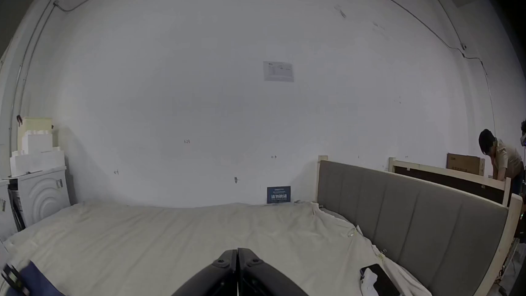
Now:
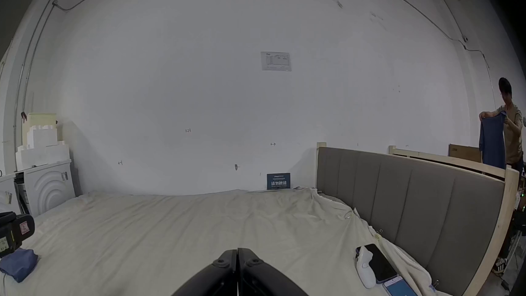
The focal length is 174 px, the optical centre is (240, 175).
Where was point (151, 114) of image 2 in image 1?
[149, 123]
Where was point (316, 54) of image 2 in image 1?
[319, 65]
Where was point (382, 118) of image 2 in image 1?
[383, 130]
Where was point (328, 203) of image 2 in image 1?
[330, 220]
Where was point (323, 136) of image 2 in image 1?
[324, 149]
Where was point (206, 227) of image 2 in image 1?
[207, 246]
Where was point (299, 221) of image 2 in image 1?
[303, 240]
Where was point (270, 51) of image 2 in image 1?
[272, 61]
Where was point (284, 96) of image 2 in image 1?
[286, 108]
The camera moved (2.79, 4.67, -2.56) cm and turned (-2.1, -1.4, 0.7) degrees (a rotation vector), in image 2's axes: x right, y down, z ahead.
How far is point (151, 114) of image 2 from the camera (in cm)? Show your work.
Match in image 1: (149, 123)
Lens distortion: too large to triangulate
Depth ≈ 116.1 cm
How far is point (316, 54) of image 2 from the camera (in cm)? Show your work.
Match in image 1: (319, 65)
Lens distortion: too large to triangulate
Depth ≈ 106.6 cm
